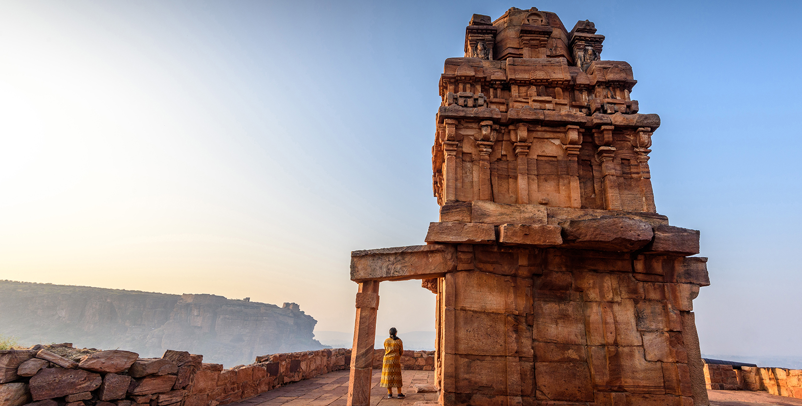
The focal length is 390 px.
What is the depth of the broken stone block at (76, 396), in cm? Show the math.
Edges: (64, 399), (91, 395)
Physical size ≈ 37.1 cm
Size in pixels = sqrt((91 - 64)^2 + (399 - 395)^2) = 27 px
Depth = focal length * physical size / size in pixels = 390 * 37.1 / 27 = 535.9 cm
